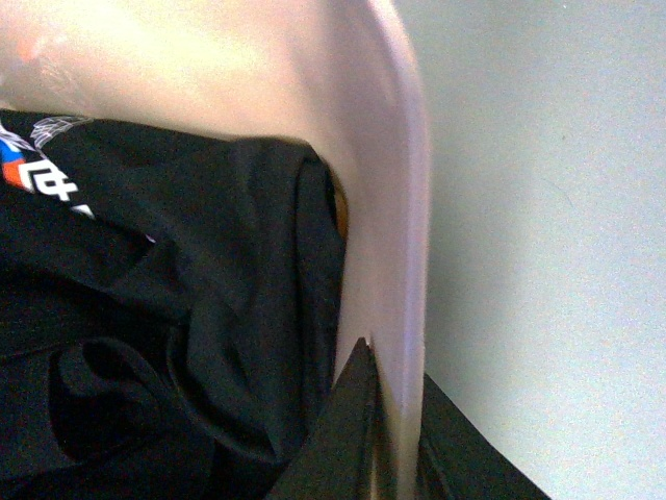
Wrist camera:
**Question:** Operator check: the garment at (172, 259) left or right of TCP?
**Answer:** Left

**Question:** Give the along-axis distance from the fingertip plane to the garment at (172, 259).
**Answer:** About 10.8 cm

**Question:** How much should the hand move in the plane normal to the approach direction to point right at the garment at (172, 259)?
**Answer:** Left: 9.2 cm, down: 4.0 cm

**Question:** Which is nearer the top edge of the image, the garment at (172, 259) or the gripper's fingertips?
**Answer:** The garment at (172, 259)

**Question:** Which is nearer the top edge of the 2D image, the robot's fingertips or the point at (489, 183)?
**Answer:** The point at (489, 183)

